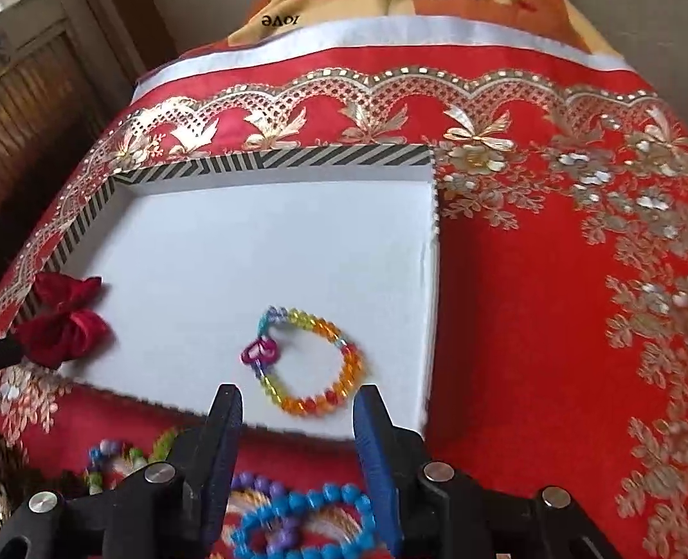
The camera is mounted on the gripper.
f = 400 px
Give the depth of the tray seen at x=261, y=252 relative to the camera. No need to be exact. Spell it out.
Two hundred ninety-eight millimetres.
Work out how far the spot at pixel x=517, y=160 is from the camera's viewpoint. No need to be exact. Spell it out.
Three hundred twenty-seven millimetres.
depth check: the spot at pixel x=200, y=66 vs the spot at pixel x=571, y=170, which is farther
The spot at pixel x=200, y=66.
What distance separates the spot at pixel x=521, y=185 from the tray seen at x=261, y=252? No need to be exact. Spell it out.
Two hundred twenty-three millimetres.
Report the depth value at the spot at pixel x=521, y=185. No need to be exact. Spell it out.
Three hundred six millimetres.
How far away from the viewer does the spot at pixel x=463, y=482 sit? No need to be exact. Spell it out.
Seventy-four millimetres.
